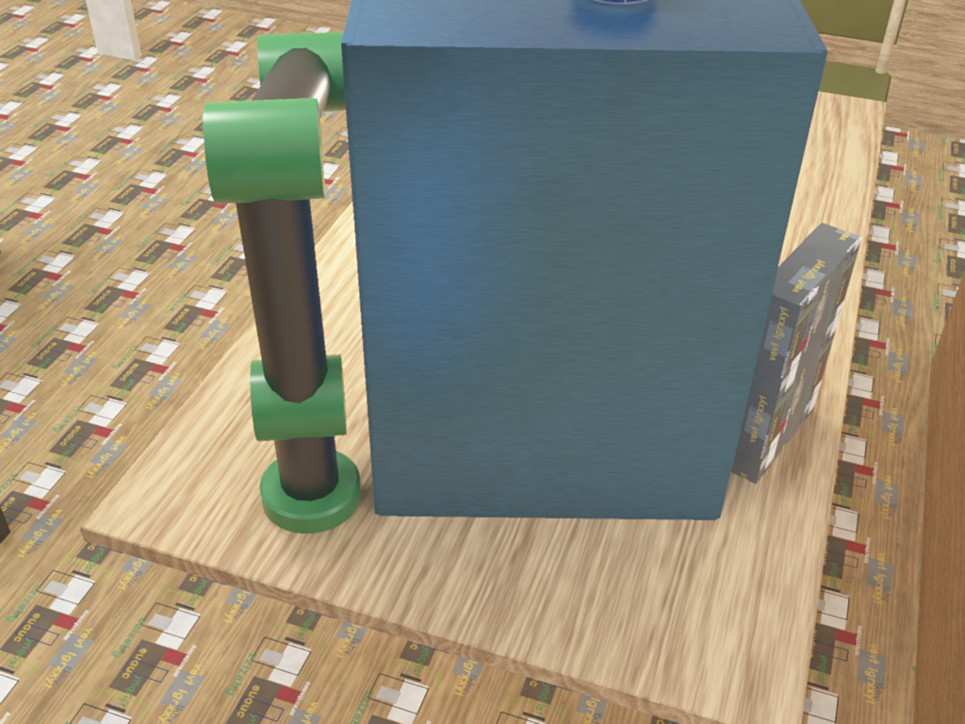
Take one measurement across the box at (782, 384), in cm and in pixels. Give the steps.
Actual span ≈ 35.2 cm
Edge pixels: (754, 482), (828, 224)
Span in pixels = √((828 - 754)² + (482 - 224)²) = 268 px
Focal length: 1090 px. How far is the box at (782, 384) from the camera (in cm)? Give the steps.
Distance from the camera = focal length × actual span / span in pixels = 1090 × 35.2 / 268 = 143.2 cm
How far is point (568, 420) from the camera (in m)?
1.30
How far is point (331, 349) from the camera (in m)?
1.67
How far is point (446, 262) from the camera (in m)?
1.16
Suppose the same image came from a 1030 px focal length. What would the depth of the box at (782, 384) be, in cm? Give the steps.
Distance from the camera = focal length × actual span / span in pixels = 1030 × 35.2 / 268 = 135.3 cm
